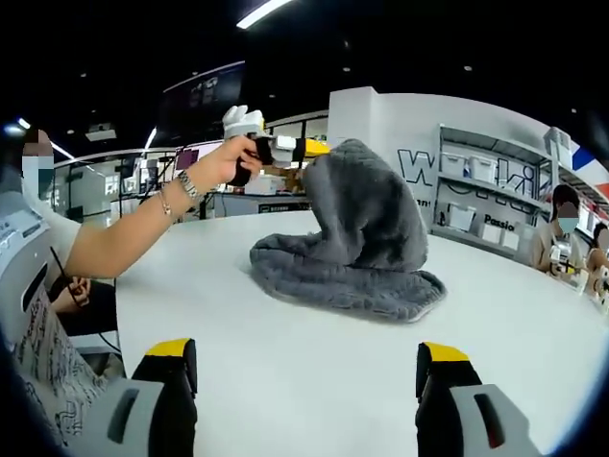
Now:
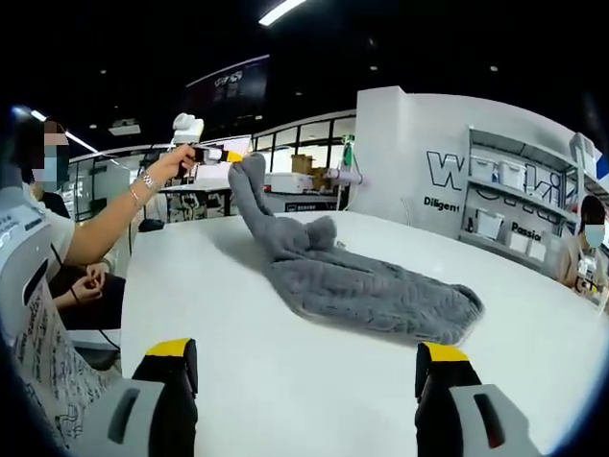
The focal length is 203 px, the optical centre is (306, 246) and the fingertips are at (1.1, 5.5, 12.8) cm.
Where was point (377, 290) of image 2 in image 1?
[342, 276]
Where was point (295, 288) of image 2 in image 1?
[269, 275]
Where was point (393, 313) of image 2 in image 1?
[352, 293]
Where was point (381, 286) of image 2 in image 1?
[345, 273]
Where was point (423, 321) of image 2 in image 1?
[380, 299]
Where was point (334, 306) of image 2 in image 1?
[302, 288]
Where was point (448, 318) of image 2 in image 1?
[409, 299]
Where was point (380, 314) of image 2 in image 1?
[340, 293]
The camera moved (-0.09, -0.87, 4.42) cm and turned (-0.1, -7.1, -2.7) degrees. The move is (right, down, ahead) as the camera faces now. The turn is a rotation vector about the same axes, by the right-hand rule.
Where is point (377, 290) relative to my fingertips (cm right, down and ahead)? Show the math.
Match in image 1: (342, 276)
Lens distortion: too large to triangulate
Estimated depth ~ 28.2 cm
Right of the camera ~ 10.5 cm
Down from the camera ~ 6.5 cm
From the fingertips = (right, down, depth) - fingertips = (10.5, 6.5, 28.2) - (1.1, 5.5, 12.8) = (9.4, 1.0, 15.4) cm
If I closed now, would that point be between the fingertips? no
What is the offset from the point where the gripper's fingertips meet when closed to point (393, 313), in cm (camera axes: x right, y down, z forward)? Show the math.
Match in image 1: (352, 293)
Lens distortion: too large to triangulate
Estimated depth ~ 23.9 cm
Right of the camera ~ 11.4 cm
Down from the camera ~ 8.8 cm
From the fingertips = (right, down, depth) - fingertips = (11.4, 8.8, 23.9) - (1.1, 5.5, 12.8) = (10.3, 3.3, 11.1) cm
If I closed now, would that point be between the fingertips? no
